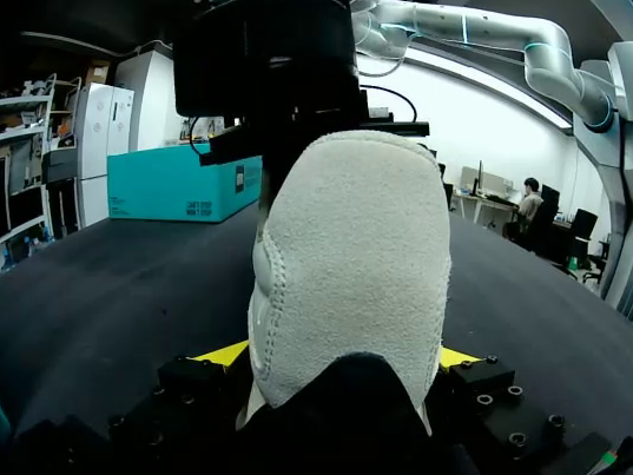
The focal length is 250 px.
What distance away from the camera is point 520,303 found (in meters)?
0.206

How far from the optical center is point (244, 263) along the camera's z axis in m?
0.268

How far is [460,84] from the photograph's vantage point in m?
2.643

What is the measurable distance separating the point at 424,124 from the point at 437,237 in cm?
8.5

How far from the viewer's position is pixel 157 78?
2438 millimetres

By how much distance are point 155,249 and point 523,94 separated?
4320mm

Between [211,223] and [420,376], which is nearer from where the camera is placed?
[420,376]

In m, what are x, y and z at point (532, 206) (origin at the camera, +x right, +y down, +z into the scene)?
(2.672, -0.436, 2.234)

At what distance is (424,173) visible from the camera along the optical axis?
0.201ft

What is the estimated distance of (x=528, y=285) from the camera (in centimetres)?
24.9

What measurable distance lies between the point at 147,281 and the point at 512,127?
443.9cm

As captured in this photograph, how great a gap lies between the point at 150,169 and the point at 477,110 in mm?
3931

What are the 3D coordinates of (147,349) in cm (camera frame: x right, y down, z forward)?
(-11.3, 7.0, 12.4)

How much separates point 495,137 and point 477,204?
1.307m

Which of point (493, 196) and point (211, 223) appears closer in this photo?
point (211, 223)

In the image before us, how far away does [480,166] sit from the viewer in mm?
2737

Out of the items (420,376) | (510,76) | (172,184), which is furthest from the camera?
(510,76)

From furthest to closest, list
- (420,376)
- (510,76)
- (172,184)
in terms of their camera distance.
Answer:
(510,76) > (172,184) > (420,376)

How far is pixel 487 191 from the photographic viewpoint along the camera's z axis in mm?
2886

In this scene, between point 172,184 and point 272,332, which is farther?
point 172,184

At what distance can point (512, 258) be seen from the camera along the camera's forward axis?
36.1cm

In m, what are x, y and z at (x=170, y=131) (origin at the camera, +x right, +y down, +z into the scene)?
(-2.157, -1.559, 2.950)

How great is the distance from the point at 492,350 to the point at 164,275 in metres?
0.306
